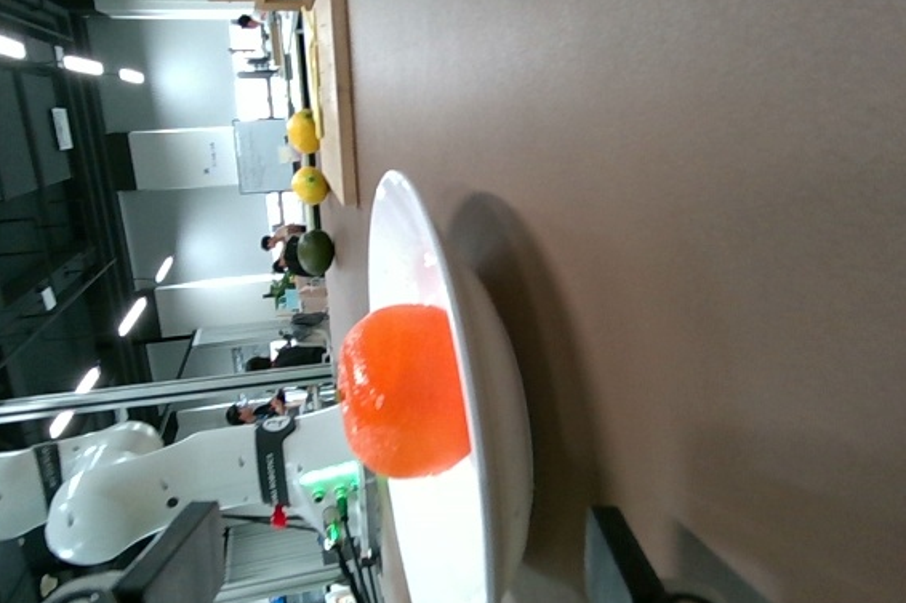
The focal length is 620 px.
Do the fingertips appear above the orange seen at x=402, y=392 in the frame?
No

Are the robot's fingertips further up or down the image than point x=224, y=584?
Up

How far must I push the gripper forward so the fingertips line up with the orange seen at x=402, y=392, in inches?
Approximately 3.2 inches

